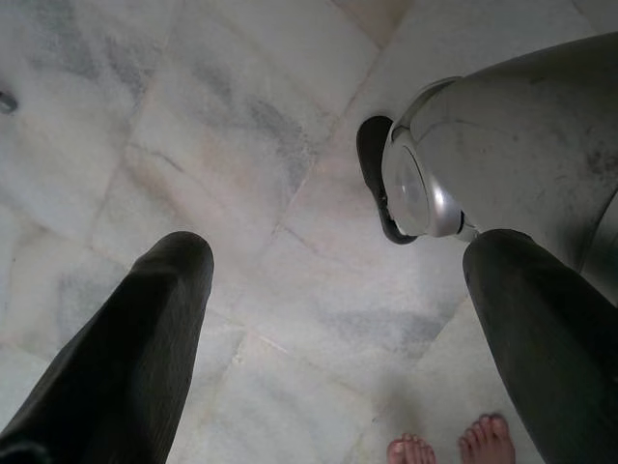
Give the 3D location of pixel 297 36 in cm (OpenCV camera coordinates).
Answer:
(-2.0, -27.6, 55.5)

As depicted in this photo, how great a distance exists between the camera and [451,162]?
183mm

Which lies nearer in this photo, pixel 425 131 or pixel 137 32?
pixel 425 131

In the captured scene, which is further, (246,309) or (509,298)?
(246,309)

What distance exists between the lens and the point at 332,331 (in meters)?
0.651

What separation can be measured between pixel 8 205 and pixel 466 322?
777 millimetres

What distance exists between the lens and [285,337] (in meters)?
0.662

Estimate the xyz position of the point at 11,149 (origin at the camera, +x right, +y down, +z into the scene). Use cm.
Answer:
(-48.1, -13.1, 62.5)

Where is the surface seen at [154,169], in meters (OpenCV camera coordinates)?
(-0.244, -0.096, 0.610)

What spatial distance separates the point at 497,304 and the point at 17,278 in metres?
0.819

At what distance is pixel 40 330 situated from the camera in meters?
0.704

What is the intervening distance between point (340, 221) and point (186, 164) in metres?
0.252

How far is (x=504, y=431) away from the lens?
0.657 meters

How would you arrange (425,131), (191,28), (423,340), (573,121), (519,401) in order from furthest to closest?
(423,340) > (191,28) > (425,131) > (573,121) > (519,401)

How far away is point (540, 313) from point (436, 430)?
712 millimetres

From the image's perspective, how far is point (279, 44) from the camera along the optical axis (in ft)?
1.835

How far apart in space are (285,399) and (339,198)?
0.366 metres

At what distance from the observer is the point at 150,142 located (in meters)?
0.601

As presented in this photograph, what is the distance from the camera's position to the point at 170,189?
61.6cm

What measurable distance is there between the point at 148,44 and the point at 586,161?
61.8 centimetres

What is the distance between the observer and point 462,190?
0.585 feet

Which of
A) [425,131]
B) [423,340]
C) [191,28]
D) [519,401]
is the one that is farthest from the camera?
[423,340]
